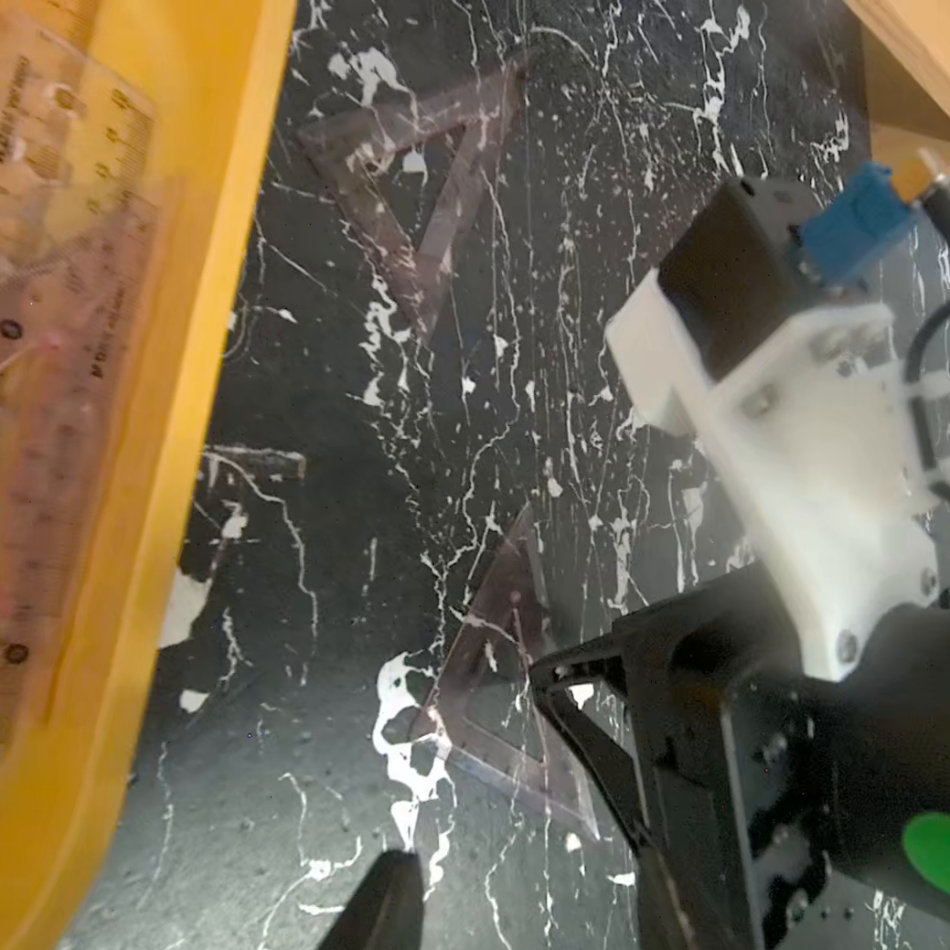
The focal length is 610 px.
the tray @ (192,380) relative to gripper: Left by 5.9cm; up by 6.3cm; forward by 4.4cm
